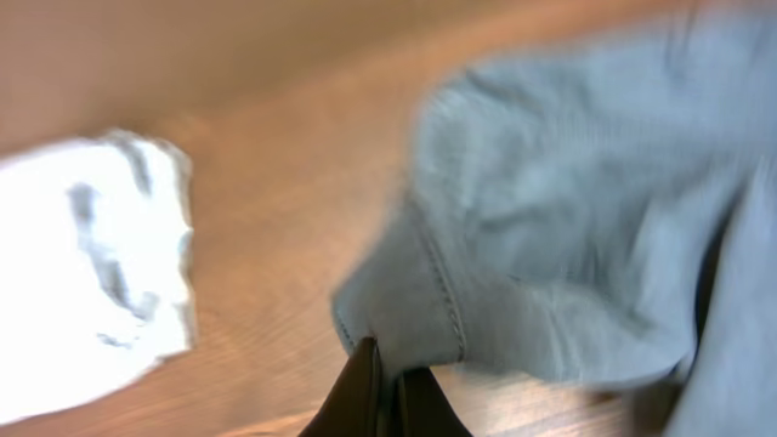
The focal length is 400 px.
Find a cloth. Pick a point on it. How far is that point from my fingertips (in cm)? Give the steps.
Where the fingertips would meet: at (385, 359), depth ≈ 9.5 cm
Cloth: at (95, 231), depth ≈ 41.8 cm
Forward = object depth − fingertip depth = 41.8 − 9.5 = 32.3 cm
Right of the fingertips ≈ -31.4 cm
Down from the fingertips ≈ -2.1 cm
Distance = √(forward² + right² + down²) = √(32.3² + (-31.4)² + (-2.1)²) = 45.1 cm
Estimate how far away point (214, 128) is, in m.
0.494
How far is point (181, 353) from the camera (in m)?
0.414
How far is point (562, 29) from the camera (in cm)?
47.1
